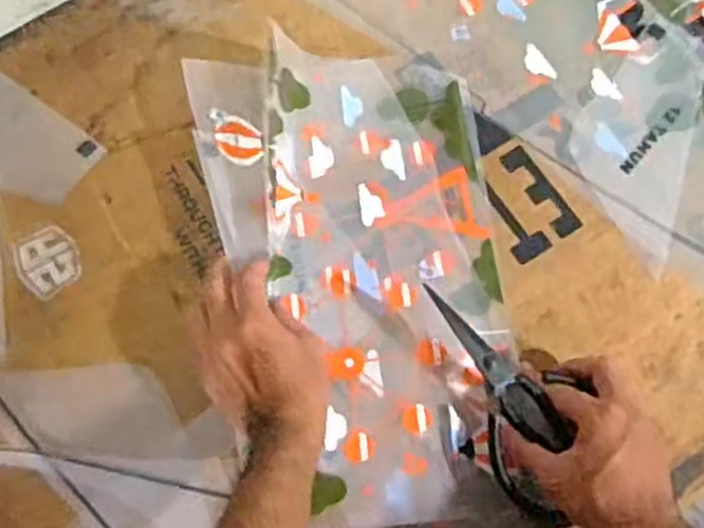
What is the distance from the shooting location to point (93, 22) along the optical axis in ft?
2.47

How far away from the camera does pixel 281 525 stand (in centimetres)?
47.8

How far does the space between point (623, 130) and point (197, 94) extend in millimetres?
361

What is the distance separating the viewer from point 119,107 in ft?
2.36

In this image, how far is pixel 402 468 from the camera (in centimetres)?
62.6

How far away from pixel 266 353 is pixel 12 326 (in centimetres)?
23.2

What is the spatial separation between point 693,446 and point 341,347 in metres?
0.28

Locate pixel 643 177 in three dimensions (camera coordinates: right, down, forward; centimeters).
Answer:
(24.3, -7.2, 70.2)

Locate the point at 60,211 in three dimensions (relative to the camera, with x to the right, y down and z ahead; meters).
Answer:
(-0.242, -0.043, 0.690)

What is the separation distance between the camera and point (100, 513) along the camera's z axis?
619mm

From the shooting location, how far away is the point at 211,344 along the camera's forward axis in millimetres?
591

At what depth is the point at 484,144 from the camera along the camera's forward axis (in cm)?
71.3

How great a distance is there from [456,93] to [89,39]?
33.1 cm

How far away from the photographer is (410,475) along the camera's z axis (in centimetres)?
62.6

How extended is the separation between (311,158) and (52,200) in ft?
0.72

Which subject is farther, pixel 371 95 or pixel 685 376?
pixel 371 95

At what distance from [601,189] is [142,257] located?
1.261 feet

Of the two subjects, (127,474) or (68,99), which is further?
(68,99)

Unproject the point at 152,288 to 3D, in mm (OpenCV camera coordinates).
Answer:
(-161, 20, 672)

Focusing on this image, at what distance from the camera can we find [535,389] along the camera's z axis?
24.11 inches

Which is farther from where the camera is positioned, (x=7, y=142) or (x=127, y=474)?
(x=7, y=142)
